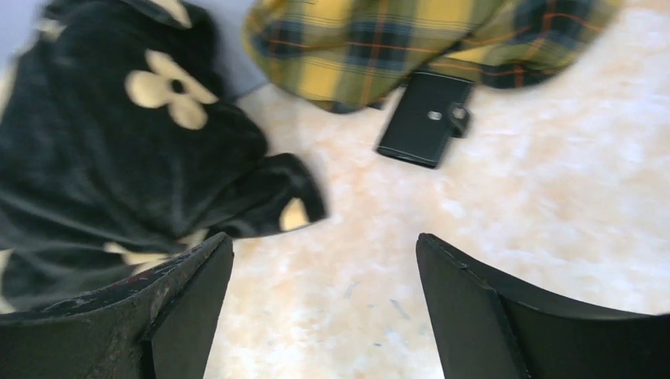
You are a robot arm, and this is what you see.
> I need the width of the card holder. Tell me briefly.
3.1in or so.
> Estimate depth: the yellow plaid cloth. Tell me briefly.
Around 14.8in.
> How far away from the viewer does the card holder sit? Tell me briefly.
Roughly 14.3in.
